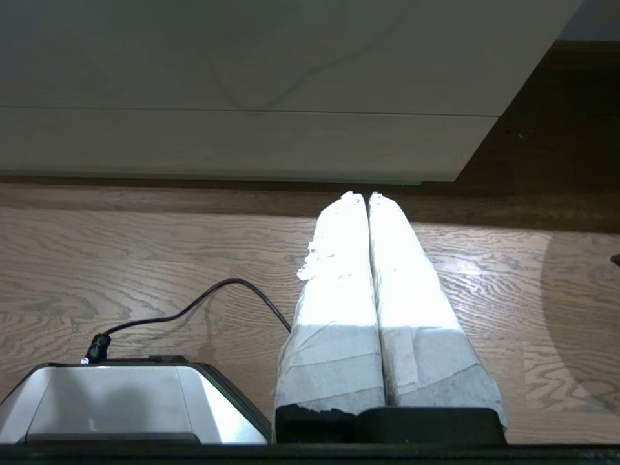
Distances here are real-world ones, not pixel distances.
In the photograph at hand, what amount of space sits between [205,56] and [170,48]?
38 millimetres

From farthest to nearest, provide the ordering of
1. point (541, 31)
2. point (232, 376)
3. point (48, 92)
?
point (232, 376) > point (48, 92) > point (541, 31)

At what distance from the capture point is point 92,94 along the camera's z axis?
0.570 meters

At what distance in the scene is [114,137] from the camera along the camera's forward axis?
2.311ft

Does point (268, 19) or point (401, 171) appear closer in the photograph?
point (268, 19)

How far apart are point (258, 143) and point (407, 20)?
35.2 cm

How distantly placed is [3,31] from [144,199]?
51.4 centimetres

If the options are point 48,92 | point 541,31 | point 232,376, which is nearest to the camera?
point 541,31

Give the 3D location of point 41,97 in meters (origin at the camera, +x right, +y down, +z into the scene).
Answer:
(-0.375, -0.188, 0.586)

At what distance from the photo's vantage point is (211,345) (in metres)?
0.849

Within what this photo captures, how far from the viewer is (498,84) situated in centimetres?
48.7

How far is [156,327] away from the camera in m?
0.867

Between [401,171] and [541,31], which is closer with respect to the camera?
[541,31]

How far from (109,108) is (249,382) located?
0.553 metres

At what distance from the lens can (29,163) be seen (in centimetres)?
83.8

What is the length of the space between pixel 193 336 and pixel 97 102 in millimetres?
483

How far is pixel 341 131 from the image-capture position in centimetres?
63.5

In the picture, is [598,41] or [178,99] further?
[598,41]

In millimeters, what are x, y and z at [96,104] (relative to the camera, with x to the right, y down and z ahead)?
(-304, -182, 596)

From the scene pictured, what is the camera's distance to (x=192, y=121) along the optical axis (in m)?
0.631

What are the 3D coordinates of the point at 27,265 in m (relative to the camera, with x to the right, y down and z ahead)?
(-0.621, 0.073, 0.924)

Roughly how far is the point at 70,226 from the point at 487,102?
88.7 centimetres

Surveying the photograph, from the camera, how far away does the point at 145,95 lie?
56.5cm
